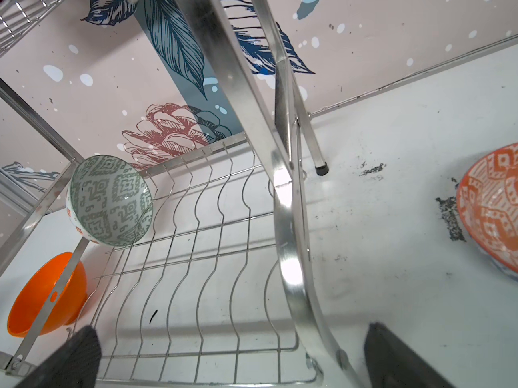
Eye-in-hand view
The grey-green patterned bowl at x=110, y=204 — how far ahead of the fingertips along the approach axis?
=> Approximately 0.279 meters.
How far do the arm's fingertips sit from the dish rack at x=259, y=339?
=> Looks like 0.183 meters.
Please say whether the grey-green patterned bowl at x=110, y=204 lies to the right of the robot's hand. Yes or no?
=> no
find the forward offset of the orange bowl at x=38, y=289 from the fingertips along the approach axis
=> Around 0.237 meters to go.
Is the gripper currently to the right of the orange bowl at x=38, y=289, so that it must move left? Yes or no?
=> yes
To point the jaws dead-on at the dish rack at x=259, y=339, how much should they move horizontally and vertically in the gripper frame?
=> It's 0.027 meters right and 0.149 meters down.
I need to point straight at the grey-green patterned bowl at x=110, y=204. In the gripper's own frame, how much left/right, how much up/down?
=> Move 0.175 meters left and 0.116 meters down.
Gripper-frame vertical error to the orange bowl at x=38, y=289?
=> You'd move 0.231 meters down.
